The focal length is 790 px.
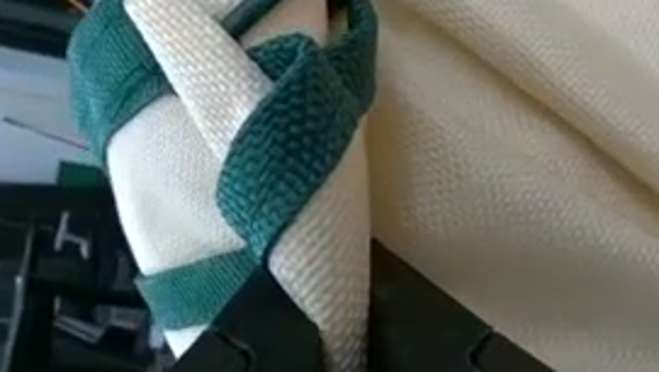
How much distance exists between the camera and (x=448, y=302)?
0.084 metres

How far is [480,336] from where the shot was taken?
7.7 centimetres

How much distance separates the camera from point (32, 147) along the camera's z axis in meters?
4.508

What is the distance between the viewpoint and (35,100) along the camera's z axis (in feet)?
14.956

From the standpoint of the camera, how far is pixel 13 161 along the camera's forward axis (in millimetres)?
4451

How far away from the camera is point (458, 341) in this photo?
75mm

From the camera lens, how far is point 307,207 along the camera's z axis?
0.295 feet

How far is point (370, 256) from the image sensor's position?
9.9 cm

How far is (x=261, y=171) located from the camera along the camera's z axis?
0.091 meters
